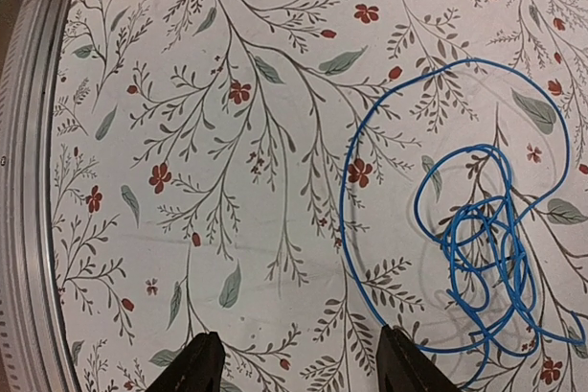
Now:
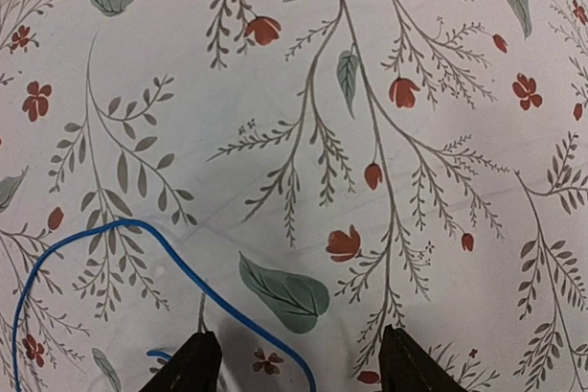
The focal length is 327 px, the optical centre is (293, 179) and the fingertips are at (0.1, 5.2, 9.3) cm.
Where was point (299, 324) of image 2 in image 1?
[545, 129]
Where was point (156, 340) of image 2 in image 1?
[469, 142]
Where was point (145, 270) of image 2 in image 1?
[462, 98]
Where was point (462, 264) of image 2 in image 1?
out of view
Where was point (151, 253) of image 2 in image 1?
[465, 88]
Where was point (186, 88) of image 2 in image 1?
[466, 14]
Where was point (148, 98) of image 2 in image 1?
[447, 16]
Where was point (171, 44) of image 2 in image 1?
out of view
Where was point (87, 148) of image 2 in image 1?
[415, 36]
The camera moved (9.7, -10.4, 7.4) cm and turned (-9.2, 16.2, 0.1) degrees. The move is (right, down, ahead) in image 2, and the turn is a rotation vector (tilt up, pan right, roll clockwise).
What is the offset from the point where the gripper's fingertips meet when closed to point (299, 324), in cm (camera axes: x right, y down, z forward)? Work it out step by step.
Same point in image 1: (545, 129)
Lens distortion: too large to triangulate
Estimated depth ~ 10.2 cm
Right of the camera ~ 0.2 cm
Down from the camera ~ 4.8 cm
Offset = (right, down, depth) - fingertips = (0.2, 4.8, 10.2) - (0.1, 5.2, 9.3) = (0.1, -0.4, 0.9) cm
Would closing now pinch that exact spot? maybe
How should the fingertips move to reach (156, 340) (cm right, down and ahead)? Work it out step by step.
Same point in image 1: (469, 142)
Lens distortion: too large to triangulate
Estimated depth ~ 9.9 cm
Right of the camera ~ -4.8 cm
Down from the camera ~ 5.7 cm
Offset = (right, down, depth) - fingertips = (-4.8, 5.7, 9.9) - (0.1, 5.2, 9.3) = (-4.9, 0.5, 0.6) cm
Would closing now pinch that exact spot? maybe
